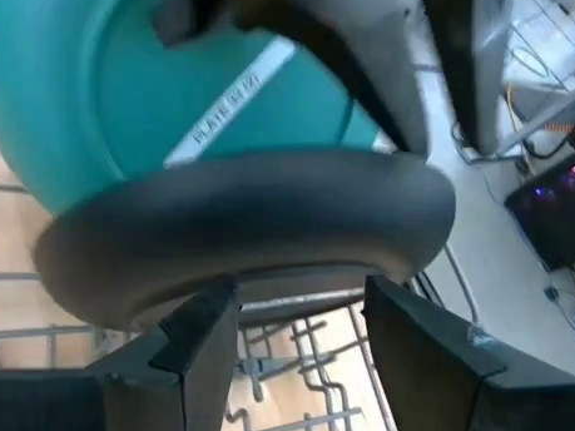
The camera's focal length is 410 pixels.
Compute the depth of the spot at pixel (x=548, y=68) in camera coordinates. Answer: 339.5 cm
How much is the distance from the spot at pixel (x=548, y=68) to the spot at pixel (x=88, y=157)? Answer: 408.5 cm
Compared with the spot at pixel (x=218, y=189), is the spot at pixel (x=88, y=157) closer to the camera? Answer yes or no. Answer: no
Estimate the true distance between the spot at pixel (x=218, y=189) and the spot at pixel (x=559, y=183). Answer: 246.6 cm
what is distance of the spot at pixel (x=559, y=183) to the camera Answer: 214.1 cm
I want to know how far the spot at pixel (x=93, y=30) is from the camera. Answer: 14.5 cm
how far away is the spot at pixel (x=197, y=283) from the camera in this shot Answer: 13.8 cm
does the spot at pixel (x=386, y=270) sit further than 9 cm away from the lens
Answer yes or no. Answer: yes
